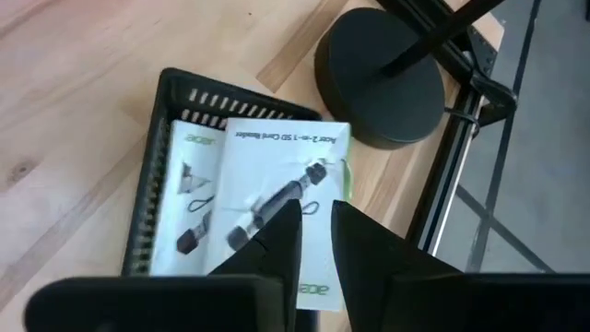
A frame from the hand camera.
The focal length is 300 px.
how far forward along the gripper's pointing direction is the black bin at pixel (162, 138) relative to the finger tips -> Looks like 3.4 in.
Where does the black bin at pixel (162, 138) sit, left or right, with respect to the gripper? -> It's left for the black bin at pixel (162, 138).
